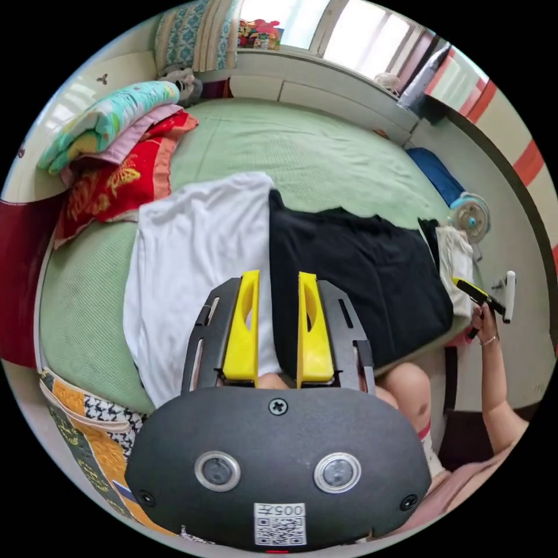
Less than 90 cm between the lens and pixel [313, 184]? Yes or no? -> Yes
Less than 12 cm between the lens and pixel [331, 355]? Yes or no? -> Yes
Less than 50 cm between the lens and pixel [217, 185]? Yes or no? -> Yes
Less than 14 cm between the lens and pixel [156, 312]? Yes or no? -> No
